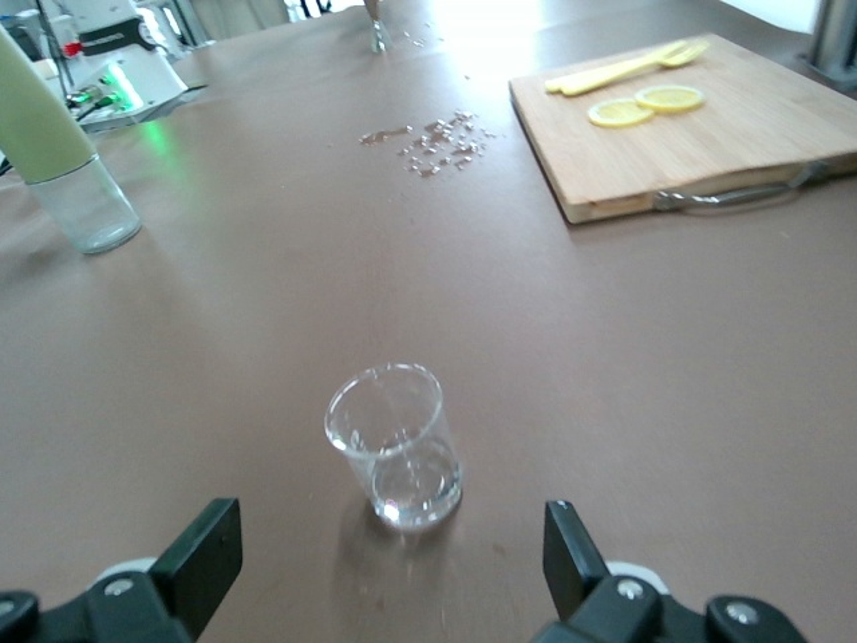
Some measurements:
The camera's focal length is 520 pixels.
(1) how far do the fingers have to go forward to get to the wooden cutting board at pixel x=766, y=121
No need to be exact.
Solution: Around 10 in forward.
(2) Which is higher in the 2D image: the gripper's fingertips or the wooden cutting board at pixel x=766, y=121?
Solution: The wooden cutting board at pixel x=766, y=121 is higher in the 2D image.
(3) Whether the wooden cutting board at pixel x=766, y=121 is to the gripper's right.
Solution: yep
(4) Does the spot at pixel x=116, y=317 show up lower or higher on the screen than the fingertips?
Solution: In the image, the spot at pixel x=116, y=317 appears higher than the fingertips.
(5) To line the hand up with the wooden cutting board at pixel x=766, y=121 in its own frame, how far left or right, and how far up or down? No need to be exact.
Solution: Shift 11 in right and 7 in up.
